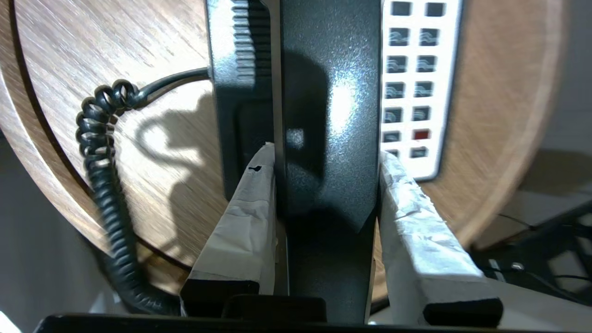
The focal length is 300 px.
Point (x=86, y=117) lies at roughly 17.5cm from the camera.
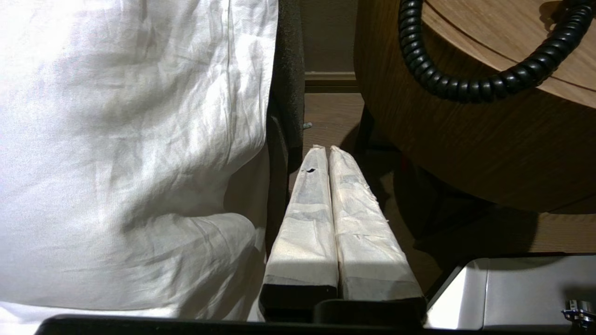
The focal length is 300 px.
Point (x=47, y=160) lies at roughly 13.7cm from the camera.
